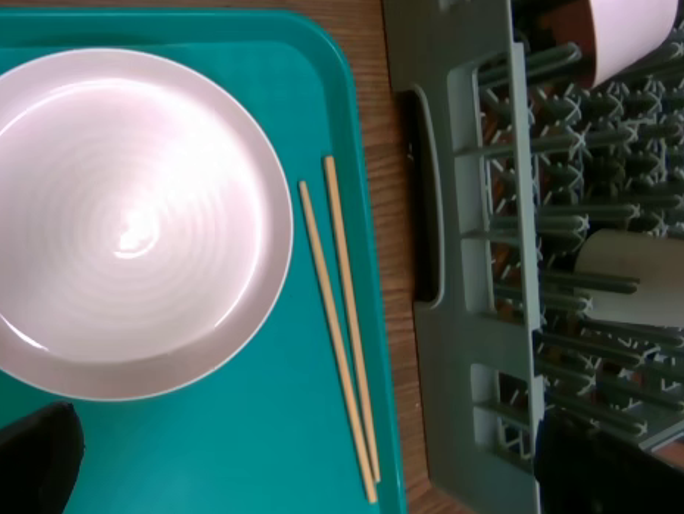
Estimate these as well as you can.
Q: Checking: how far is the teal tray at [206, 449] from my camera right now? A rough figure will do.
A: about 294 mm
Q: Which one is less deep in the scene, the surface at [38, 94] or the surface at [164, 298]?
A: the surface at [38, 94]
Q: Tell me the distance from the viewpoint to the surface at [337, 389]. A rough figure will do.
A: about 335 mm
Q: Looking at this photo, what's the depth of the surface at [212, 352]? A rough figure will do.
A: about 273 mm
Q: Where along the depth axis is the surface at [671, 245], counting from the camera? A rough figure will do.
A: about 349 mm
Q: Estimate the distance between the camera and the surface at [283, 383]. A rough figure will do.
A: about 315 mm
